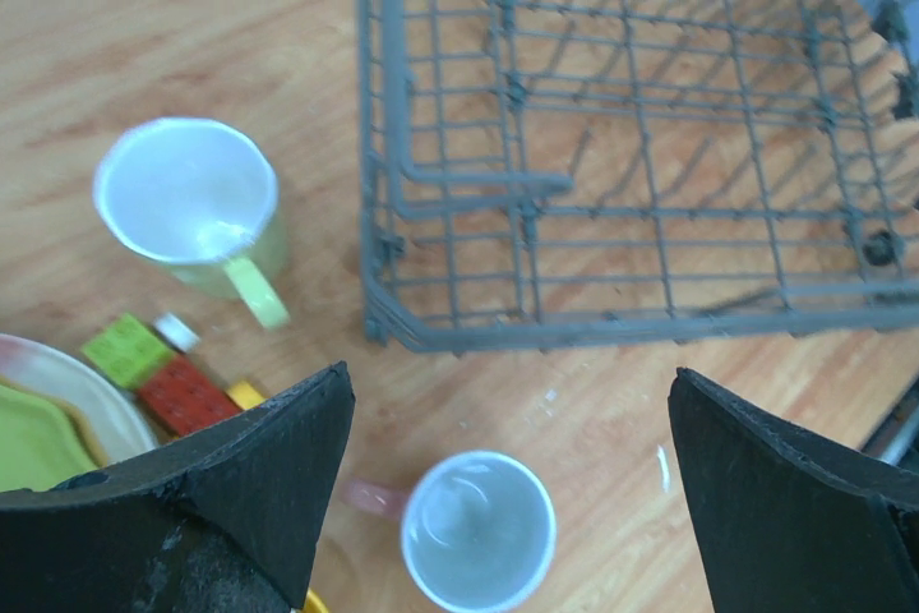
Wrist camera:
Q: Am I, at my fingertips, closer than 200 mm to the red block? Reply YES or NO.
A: NO
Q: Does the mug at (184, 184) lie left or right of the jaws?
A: left
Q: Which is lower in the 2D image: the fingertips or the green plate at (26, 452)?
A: the green plate at (26, 452)
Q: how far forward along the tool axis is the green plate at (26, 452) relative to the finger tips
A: about 34 mm
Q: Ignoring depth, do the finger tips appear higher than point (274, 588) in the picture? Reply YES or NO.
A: YES
